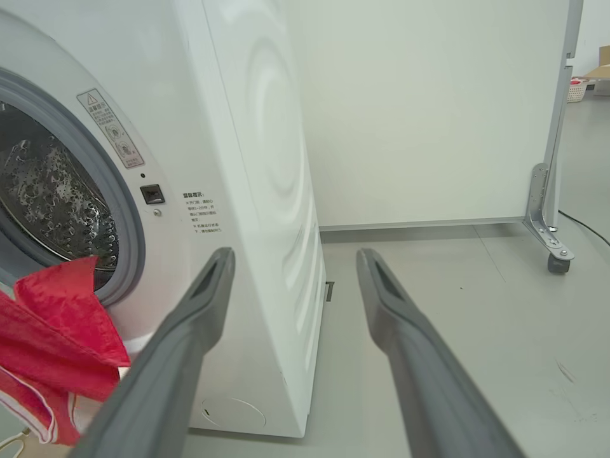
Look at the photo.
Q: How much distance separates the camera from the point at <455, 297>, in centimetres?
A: 78.8
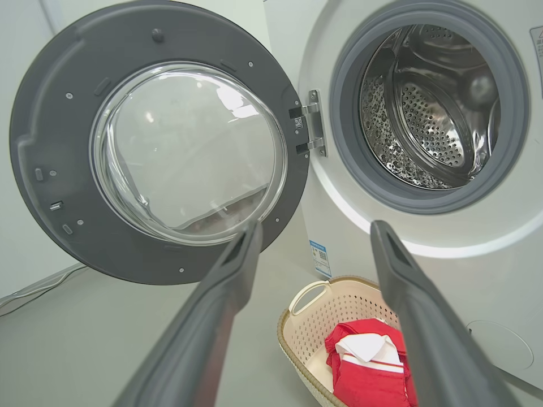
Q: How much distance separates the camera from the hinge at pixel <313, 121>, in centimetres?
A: 59.1
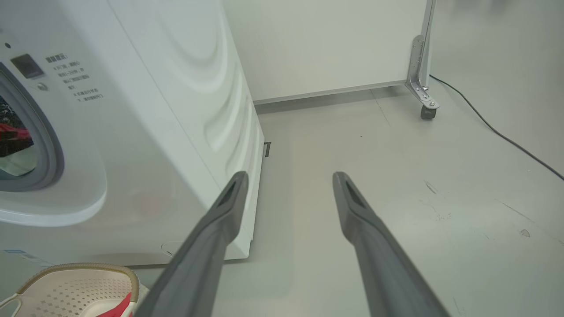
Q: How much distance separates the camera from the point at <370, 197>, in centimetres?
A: 57.3
